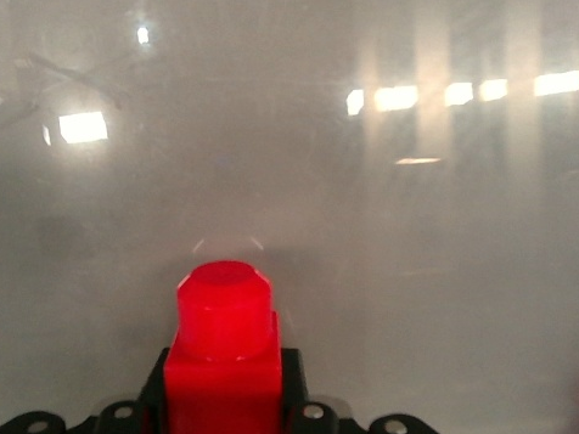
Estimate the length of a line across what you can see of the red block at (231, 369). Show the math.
True size ≈ 3.1 cm
Endpoints: (163, 369), (280, 369)
Apparent size = 280 - 163 = 117 px
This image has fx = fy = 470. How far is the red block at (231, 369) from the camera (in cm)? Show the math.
Distance = focal length × true size / apparent size = 470 × 3.1 / 117 = 12.5 cm
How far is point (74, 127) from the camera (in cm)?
15.1
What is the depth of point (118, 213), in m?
0.156
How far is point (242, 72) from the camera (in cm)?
15.0
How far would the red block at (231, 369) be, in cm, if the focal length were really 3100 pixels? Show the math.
Distance = focal length × true size / apparent size = 3100 × 3.1 / 117 = 82.1 cm
